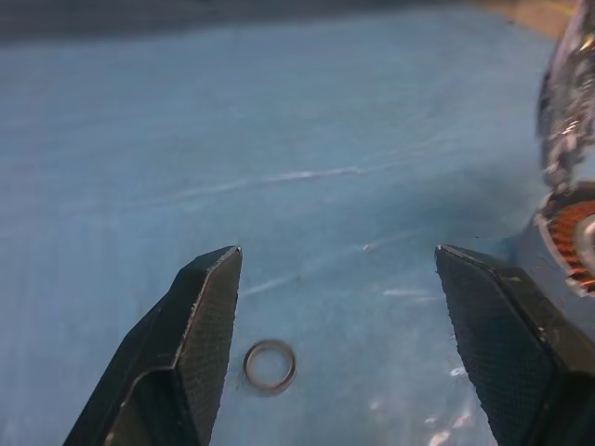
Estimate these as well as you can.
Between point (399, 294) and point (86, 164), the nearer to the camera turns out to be point (399, 294).
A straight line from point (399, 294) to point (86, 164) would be 19.8 cm long.
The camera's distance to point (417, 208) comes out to 20.7 cm.
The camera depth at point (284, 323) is 15.2 cm.
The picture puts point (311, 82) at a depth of 31.1 cm.
